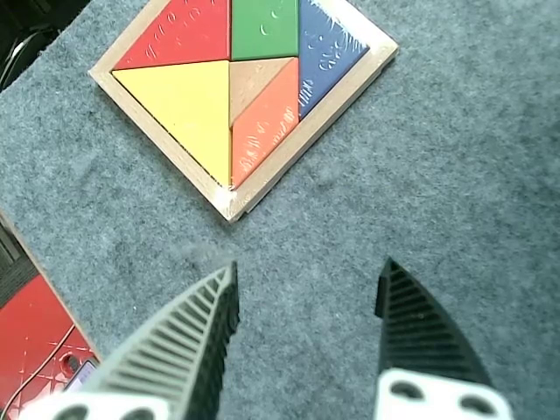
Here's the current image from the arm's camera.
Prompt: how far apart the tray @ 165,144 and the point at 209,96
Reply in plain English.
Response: Going straight from the tray @ 165,144 to the point at 209,96 covers 3.8 cm.

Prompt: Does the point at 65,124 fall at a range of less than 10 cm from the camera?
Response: Nope

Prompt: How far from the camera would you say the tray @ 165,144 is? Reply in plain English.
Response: Looking through the camera, the tray @ 165,144 is about 23.4 cm away.

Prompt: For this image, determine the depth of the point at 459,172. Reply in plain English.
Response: Measured from the camera, the point at 459,172 is 20.4 cm away.

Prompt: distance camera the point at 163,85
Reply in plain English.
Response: The point at 163,85 has a depth from the camera of 23.6 cm.

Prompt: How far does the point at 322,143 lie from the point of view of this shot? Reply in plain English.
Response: In this image, the depth of the point at 322,143 is roughly 22.2 cm.

